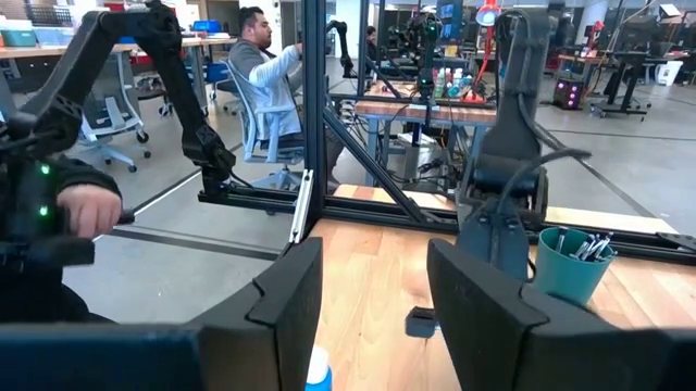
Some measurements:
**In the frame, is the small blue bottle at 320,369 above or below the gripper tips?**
below

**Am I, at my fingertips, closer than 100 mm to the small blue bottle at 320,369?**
no

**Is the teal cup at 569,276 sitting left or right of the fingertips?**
right

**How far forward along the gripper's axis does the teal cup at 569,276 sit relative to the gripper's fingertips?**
283 mm

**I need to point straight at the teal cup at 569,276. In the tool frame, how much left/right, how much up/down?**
right: 271 mm and down: 199 mm

